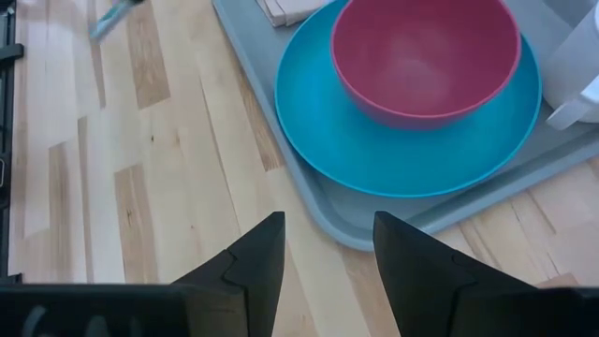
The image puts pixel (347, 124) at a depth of 32.8 centimetres.
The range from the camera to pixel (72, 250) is 34.2 centimetres.
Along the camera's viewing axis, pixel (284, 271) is 29.8 centimetres out.
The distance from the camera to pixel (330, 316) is 28.0 centimetres.
